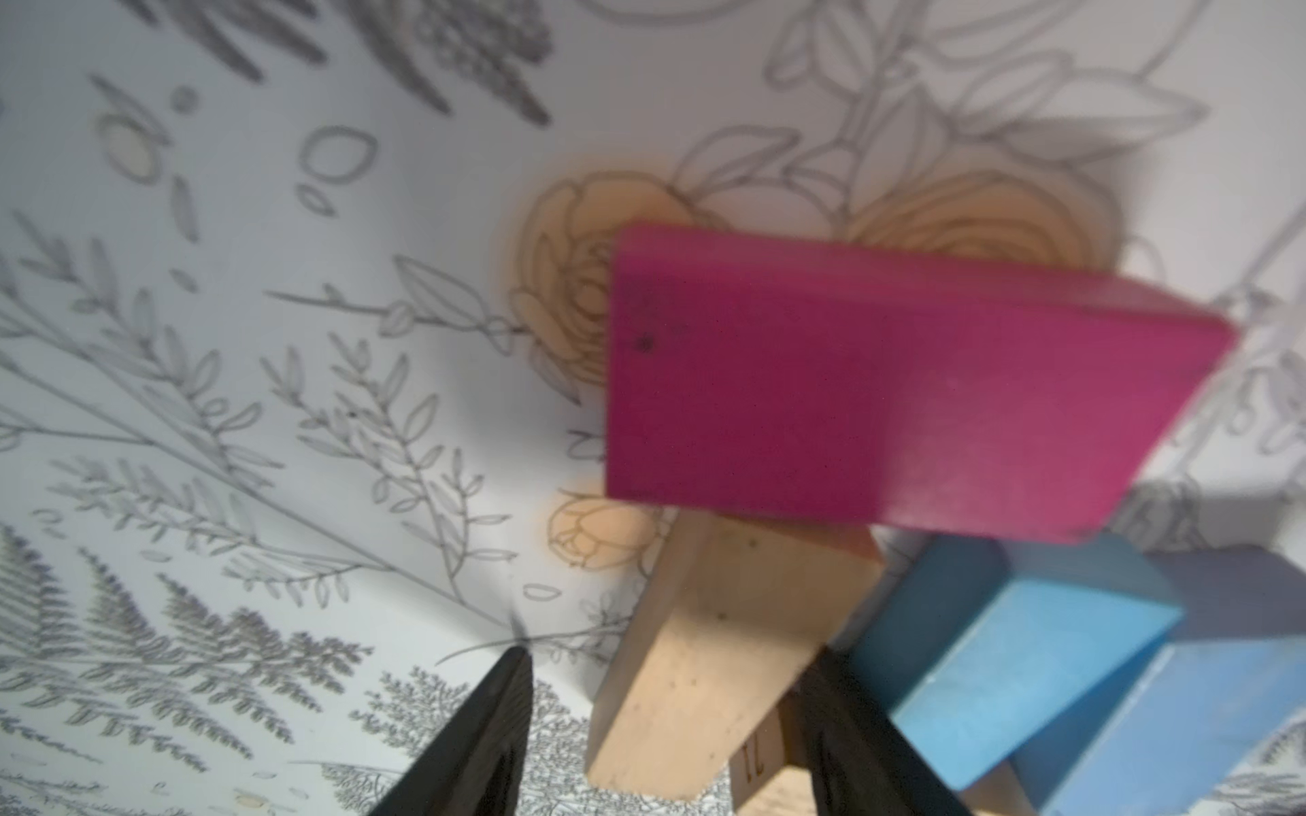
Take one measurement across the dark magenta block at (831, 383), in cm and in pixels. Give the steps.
Real span ≈ 6.0 cm
Edges: (606, 360), (1175, 420)
Span in pixels = √((1175 - 606)² + (420 - 360)²) = 572 px
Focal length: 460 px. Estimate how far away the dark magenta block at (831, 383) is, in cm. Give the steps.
Distance from the camera = focal length × real span / span in pixels = 460 × 6.0 / 572 = 4.8 cm
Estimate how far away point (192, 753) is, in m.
0.12
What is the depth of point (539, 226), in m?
0.05
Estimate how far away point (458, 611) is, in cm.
9.1
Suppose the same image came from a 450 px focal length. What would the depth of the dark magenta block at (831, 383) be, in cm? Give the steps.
Distance from the camera = focal length × real span / span in pixels = 450 × 6.0 / 572 = 4.7 cm
